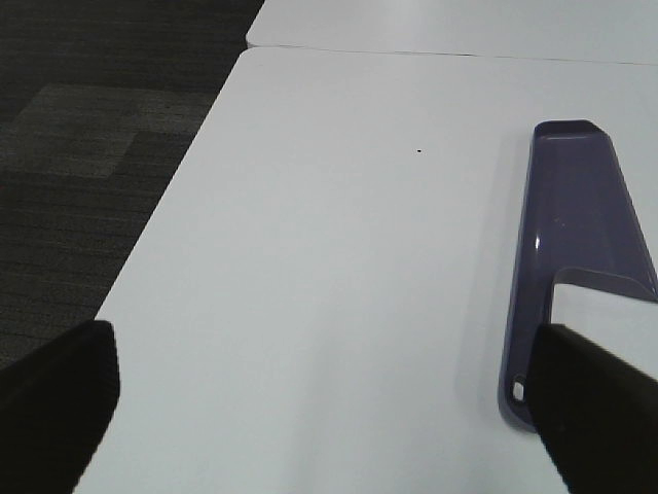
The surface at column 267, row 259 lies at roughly 45.5 centimeters from the camera.
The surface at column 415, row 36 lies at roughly 69.4 centimeters from the camera.
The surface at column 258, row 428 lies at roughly 35.6 centimeters from the camera.
